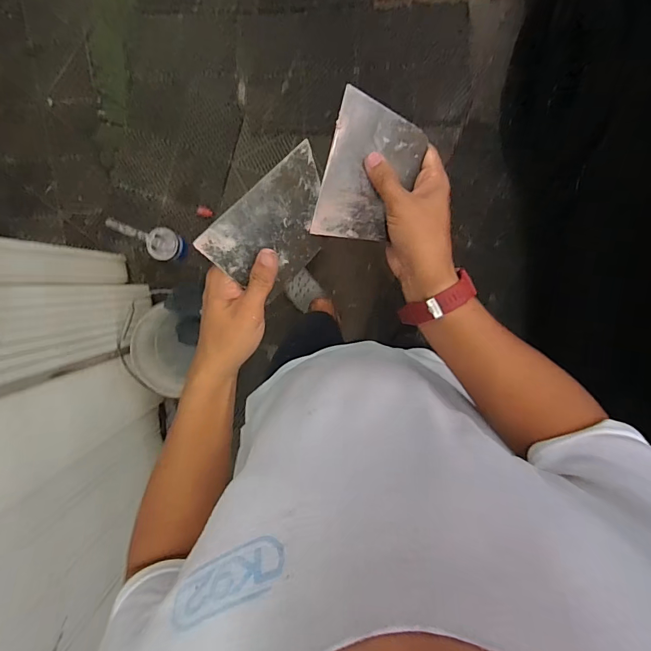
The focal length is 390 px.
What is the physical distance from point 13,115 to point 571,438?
1962 mm

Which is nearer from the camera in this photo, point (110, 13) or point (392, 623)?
point (392, 623)

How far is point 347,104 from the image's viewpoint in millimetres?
391

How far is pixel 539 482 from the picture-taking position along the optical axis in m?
0.294

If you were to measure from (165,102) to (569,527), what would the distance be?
65.81 inches

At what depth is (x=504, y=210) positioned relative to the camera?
144.0 cm

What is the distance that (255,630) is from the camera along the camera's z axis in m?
0.221

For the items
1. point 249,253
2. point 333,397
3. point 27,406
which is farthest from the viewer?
point 27,406

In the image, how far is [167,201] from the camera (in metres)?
1.479

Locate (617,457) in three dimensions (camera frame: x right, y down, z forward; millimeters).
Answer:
(242, 109, 326)

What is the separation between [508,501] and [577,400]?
165 millimetres

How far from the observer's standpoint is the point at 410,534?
0.243 m

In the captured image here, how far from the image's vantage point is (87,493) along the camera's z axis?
3.399ft

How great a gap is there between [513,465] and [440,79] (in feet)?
4.709

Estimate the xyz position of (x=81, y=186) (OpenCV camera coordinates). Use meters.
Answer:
(-0.912, -0.521, 1.474)

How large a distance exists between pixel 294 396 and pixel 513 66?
148.6 centimetres

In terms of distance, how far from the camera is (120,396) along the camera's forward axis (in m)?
1.193

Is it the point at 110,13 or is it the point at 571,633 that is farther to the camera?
the point at 110,13

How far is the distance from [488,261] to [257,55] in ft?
3.751

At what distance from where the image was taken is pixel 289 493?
0.288 m

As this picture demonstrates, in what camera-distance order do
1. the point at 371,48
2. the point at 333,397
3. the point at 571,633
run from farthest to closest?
the point at 371,48, the point at 333,397, the point at 571,633

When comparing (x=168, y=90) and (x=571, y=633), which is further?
(x=168, y=90)

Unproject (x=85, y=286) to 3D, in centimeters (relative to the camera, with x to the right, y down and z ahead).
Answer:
(-67.8, -10.9, 111.2)
